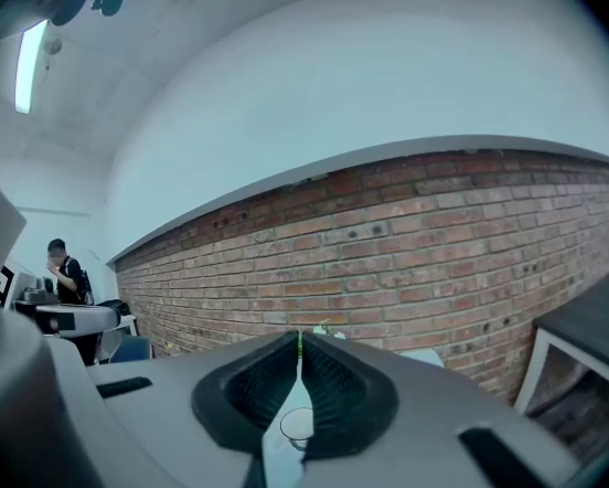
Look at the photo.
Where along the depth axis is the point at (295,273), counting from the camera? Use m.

Maybe 0.627 m.

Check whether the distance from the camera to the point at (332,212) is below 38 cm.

No.

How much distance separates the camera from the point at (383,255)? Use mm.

Roughly 526 mm.

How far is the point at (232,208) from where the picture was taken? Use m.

Roughly 0.744 m.

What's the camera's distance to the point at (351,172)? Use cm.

I'd say 57.1 cm.

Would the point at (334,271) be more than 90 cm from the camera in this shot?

No.

